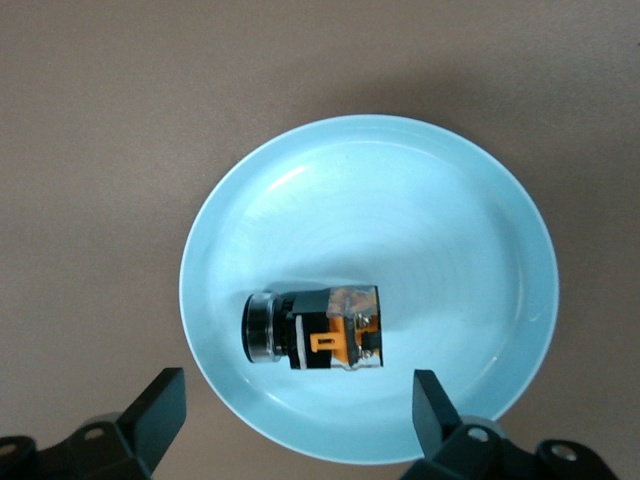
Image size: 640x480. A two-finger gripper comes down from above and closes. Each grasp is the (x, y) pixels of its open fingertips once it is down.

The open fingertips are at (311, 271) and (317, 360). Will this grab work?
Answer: Yes

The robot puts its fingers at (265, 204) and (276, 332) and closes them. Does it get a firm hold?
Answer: No

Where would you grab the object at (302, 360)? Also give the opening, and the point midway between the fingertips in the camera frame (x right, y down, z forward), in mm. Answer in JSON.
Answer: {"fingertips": [[234, 319], [397, 316]], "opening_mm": 85, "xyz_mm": [-5, 38, 201]}

